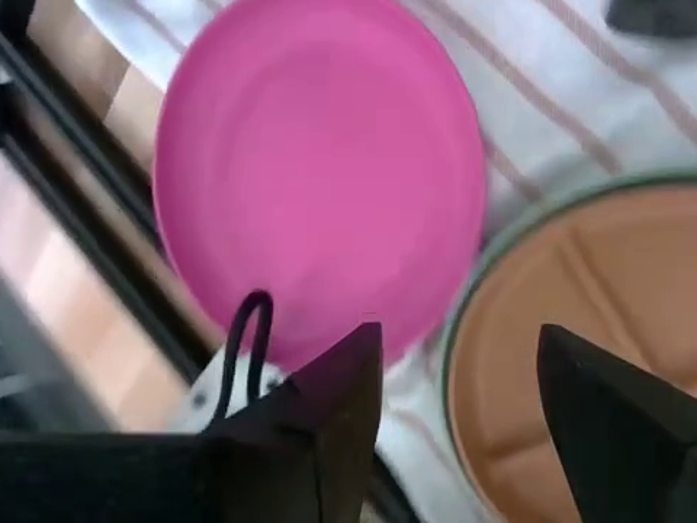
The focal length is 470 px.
Query: Give me the side offset to the magenta plate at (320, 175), measured from the fingertips.
A. right by 5.4cm
B. left by 5.4cm
Result: B. left by 5.4cm
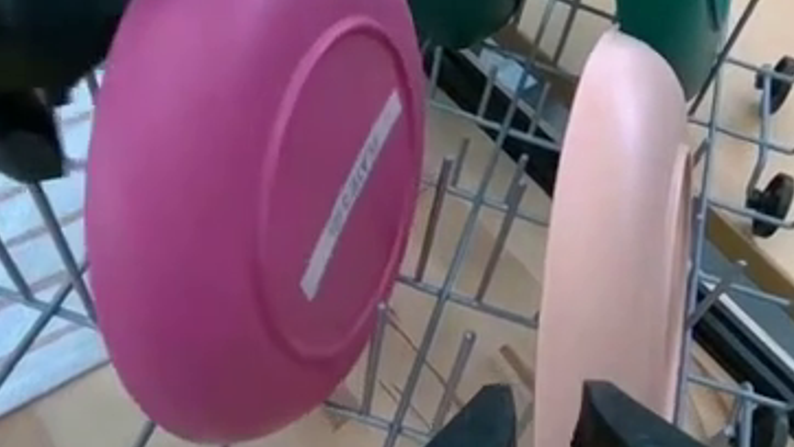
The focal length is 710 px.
Query: Give me the side offset to the peach-pink plate at (615, 242), measured from the fingertips.
Result: right by 2.0cm
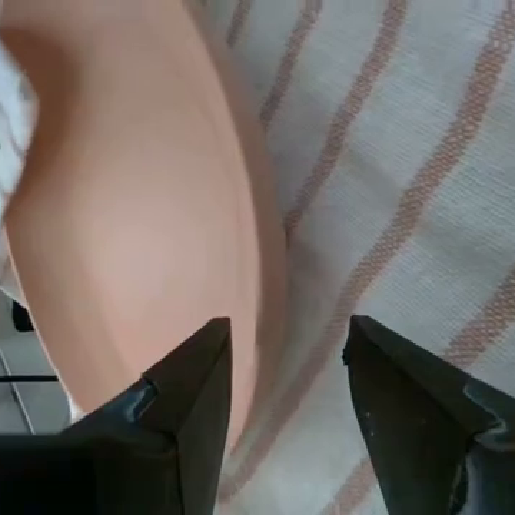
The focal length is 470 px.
Query: Give me the side offset to the cloth at (482, 172), measured from the fingertips.
A. left by 4.3cm
B. right by 4.3cm
Result: B. right by 4.3cm
